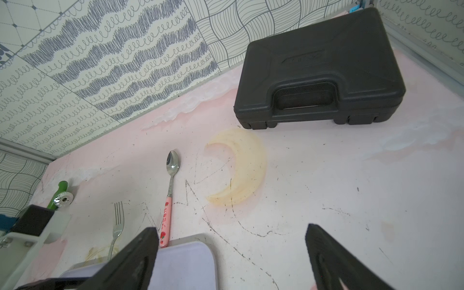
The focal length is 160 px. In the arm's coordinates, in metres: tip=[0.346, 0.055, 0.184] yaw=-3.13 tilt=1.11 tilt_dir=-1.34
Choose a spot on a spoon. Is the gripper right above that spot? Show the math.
Spoon: pixel (173, 163)
Where the gripper would land: (277, 251)
Error right in the image ≈ -0.199 m
Error up in the image ≈ 0.152 m
Image right, in the arm's axes = (cos(yaw), sin(yaw)) = (cos(-3.13), sin(-3.13)) = (-1.000, -0.012)
Image up, in the arm's axes = (-sin(yaw), cos(yaw)) = (0.012, -1.000)
Move = error right × image right + error up × image up = -0.199 × (-1.000, -0.012) + 0.152 × (0.012, -1.000) = (0.201, -0.150) m
Goal = tip + move = (0.346, 0.055) + (0.201, -0.150) = (0.547, -0.095) m
Distance to move = √(0.201² + (-0.150)²) = 0.251 m
Lined up (within 0.02 m)? 0.251 ≥ 0.02, so no
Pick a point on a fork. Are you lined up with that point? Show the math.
Fork: pixel (118, 227)
Where the gripper would land: (277, 251)
Error right in the image ≈ -0.336 m
Error up in the image ≈ 0.043 m
Image right, in the arm's axes = (cos(yaw), sin(yaw)) = (cos(-3.13), sin(-3.13)) = (-1.000, -0.012)
Image up, in the arm's axes = (-sin(yaw), cos(yaw)) = (0.012, -1.000)
Move = error right × image right + error up × image up = -0.336 × (-1.000, -0.012) + 0.043 × (0.012, -1.000) = (0.337, -0.039) m
Goal = tip + move = (0.346, 0.055) + (0.337, -0.039) = (0.683, 0.016) m
Distance to move = √(0.337² + (-0.039)²) = 0.339 m
Lined up (within 0.02 m)? 0.339 ≥ 0.02, so no
